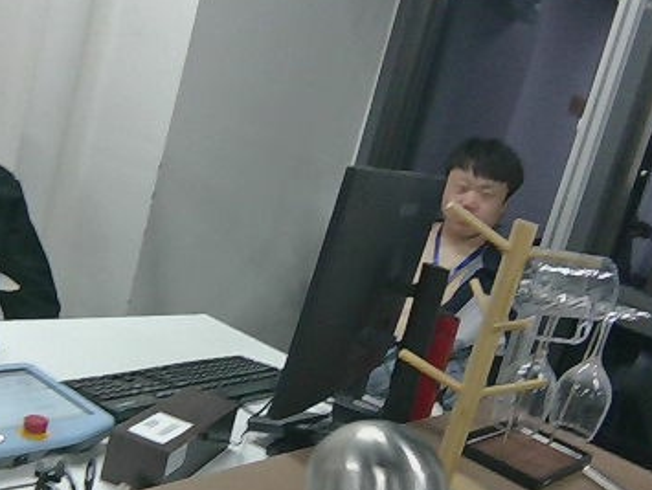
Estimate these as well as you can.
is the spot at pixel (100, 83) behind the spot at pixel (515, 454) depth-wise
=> Yes
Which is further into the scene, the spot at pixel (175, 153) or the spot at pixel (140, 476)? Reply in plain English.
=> The farther one is the spot at pixel (175, 153).
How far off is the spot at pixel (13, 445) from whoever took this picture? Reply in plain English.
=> Somewhere near 98 cm.
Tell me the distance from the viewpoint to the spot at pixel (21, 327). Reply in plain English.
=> Somewhere near 146 cm.
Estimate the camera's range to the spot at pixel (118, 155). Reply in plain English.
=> It's 249 cm away.
